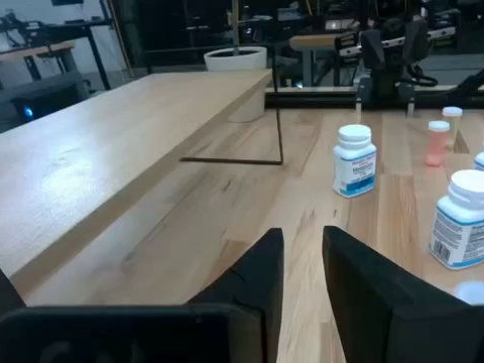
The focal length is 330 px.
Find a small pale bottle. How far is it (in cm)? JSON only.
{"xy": [440, 126], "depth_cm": 44.6}
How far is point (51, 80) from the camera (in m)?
3.27
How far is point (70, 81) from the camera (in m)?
3.19
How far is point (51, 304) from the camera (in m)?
0.32
